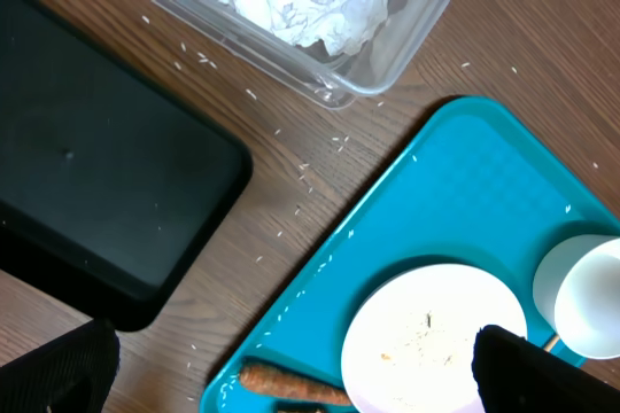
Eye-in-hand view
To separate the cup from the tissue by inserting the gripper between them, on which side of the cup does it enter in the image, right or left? left
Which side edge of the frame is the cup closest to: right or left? right
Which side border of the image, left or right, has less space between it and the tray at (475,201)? right
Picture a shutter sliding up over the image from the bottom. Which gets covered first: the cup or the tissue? the cup
